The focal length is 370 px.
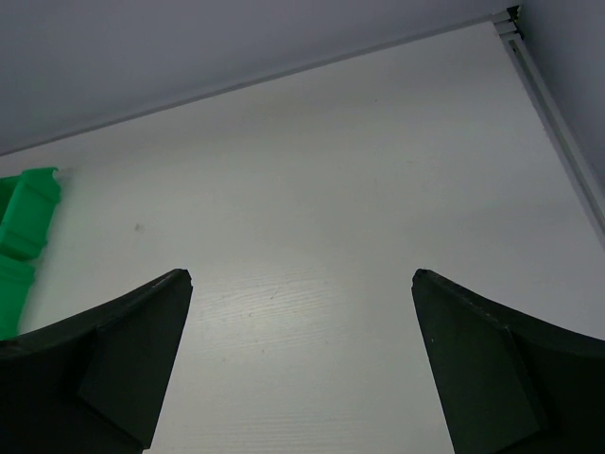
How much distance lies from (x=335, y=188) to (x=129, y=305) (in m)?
0.449

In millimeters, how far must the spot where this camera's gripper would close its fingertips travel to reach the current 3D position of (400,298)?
321

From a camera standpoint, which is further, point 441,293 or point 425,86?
point 425,86

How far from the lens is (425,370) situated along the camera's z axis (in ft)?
1.308

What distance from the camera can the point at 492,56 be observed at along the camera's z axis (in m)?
0.562

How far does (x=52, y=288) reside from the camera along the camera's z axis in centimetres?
59.9

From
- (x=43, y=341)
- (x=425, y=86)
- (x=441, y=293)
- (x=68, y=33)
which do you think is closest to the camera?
(x=43, y=341)

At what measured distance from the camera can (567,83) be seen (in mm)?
499

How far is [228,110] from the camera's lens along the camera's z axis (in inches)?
26.48

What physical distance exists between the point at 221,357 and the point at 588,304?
0.417 meters

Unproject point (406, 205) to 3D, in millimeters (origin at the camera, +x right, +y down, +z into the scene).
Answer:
(141, -26, 491)

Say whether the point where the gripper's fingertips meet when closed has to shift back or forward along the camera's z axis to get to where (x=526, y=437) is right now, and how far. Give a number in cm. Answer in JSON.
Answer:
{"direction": "back", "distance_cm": 7.6}

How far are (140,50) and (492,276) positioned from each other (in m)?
0.662

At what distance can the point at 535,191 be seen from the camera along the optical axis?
44.9 cm

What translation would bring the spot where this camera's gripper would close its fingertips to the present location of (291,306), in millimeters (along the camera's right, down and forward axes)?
(-10, 83, 324)

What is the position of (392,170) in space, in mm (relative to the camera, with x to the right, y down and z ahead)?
(131, -76, 520)

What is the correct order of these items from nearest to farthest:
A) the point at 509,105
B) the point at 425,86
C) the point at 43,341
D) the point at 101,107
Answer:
the point at 43,341 → the point at 509,105 → the point at 425,86 → the point at 101,107

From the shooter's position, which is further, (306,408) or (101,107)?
(101,107)

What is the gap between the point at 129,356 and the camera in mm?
100

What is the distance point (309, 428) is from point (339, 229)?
0.242 m

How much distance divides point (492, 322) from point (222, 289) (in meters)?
0.456

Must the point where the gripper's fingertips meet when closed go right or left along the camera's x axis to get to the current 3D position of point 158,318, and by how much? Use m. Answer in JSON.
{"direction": "left", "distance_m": 0.045}

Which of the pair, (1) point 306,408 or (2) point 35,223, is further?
(2) point 35,223

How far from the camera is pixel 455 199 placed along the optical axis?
18.70 inches

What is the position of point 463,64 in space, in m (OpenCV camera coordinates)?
(0.254, -0.248, 0.570)

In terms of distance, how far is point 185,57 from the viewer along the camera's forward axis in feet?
2.187

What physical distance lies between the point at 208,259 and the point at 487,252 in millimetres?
369
